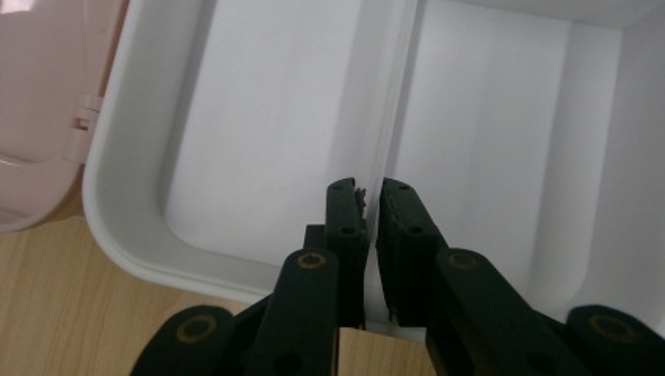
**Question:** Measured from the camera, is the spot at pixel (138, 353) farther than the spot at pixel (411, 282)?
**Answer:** Yes.

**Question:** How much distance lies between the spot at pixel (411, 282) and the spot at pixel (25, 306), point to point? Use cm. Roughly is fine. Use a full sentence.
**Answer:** The distance separating the spot at pixel (411, 282) and the spot at pixel (25, 306) is roughly 27 cm.

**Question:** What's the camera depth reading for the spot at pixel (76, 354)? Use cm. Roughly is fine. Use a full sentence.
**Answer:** The spot at pixel (76, 354) has a depth from the camera of 22 cm.

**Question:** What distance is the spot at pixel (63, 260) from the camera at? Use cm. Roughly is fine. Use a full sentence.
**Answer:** The spot at pixel (63, 260) is at a depth of 22 cm.

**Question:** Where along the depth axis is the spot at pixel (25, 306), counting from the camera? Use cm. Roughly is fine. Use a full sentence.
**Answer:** The spot at pixel (25, 306) lies at roughly 22 cm from the camera.

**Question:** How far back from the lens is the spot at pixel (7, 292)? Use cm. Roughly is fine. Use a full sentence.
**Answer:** Seen from the camera, the spot at pixel (7, 292) lies at a depth of 22 cm.

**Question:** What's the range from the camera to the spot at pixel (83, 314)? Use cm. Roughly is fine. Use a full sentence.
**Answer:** The estimated depth of the spot at pixel (83, 314) from the camera is 22 cm.

